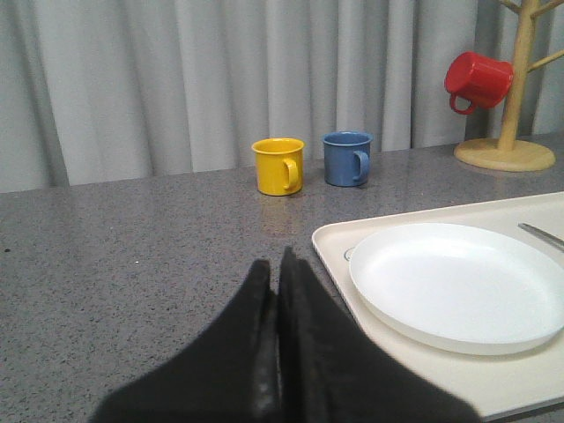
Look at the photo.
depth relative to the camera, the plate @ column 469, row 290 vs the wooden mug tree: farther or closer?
Closer

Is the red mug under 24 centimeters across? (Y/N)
Y

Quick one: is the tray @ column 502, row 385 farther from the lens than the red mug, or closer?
Closer

